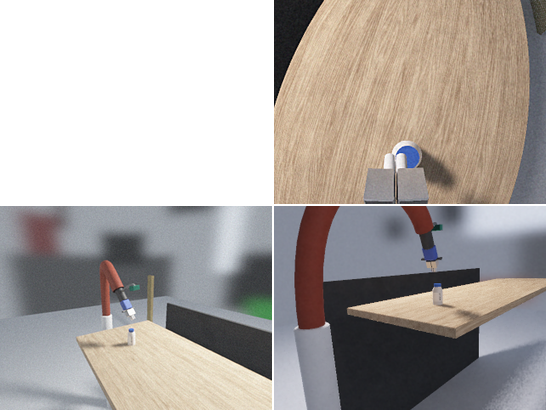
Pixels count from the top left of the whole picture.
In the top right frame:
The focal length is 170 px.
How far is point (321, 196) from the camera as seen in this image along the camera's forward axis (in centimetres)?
26.0

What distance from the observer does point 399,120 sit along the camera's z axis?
30.1 centimetres

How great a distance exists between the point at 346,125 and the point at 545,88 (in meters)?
1.882

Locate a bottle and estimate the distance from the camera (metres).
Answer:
[410, 152], 0.204 metres

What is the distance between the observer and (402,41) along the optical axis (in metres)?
0.337

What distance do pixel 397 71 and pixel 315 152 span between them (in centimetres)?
22.2

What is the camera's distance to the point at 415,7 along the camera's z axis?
361 mm

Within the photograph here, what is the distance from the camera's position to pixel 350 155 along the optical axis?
282 millimetres

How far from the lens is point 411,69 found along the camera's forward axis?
0.324 m

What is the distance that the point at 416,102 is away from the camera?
1.015 ft

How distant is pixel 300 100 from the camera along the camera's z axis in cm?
30.0

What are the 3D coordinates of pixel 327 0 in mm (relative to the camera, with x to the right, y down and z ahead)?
(-212, -278, 363)

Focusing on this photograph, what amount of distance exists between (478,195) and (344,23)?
461mm

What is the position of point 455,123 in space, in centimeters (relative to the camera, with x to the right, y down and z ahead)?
(8.5, 3.9, 30.4)
